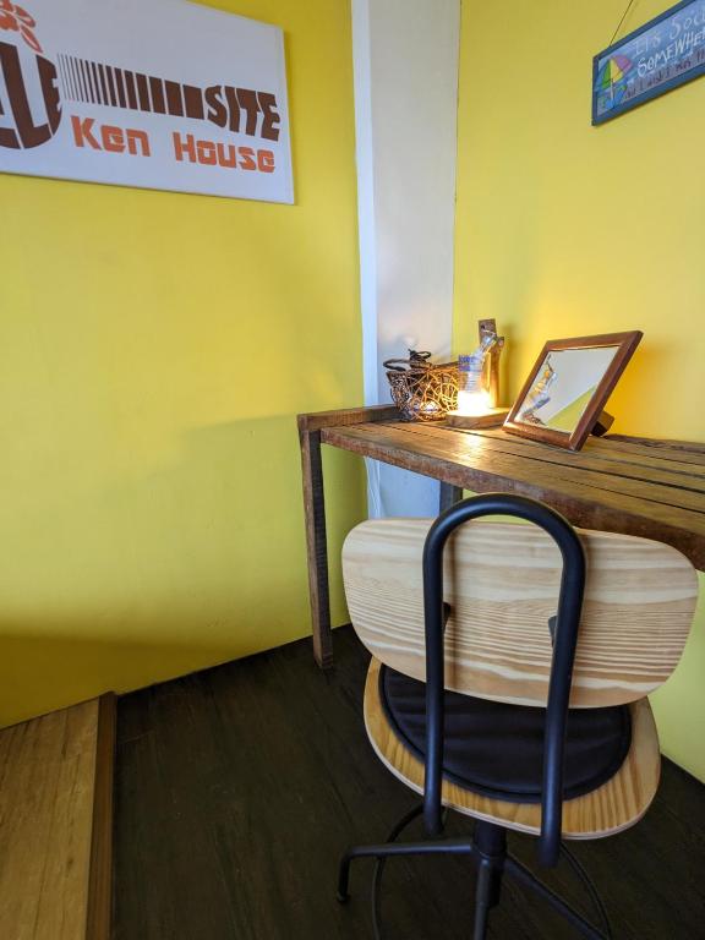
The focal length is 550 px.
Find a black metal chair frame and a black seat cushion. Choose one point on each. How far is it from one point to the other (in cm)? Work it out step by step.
Black metal chair frame: pixel (555, 732), depth ≈ 61.2 cm
Black seat cushion: pixel (507, 739), depth ≈ 74.8 cm
Offset in the image plane ≈ 7.7 cm
Depth offset = 74.8 - 61.2 = 13.6 cm
Distance = √(offset in the image plane² + depth offset²) = √(7.7² + 13.6²) = 15.6 cm
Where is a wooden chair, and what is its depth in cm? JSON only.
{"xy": [514, 677], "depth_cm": 65.2}
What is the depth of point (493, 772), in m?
0.707
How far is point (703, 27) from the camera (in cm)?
100.5
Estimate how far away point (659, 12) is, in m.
1.078
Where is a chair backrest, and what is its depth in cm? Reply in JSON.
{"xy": [522, 607], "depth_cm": 61.2}
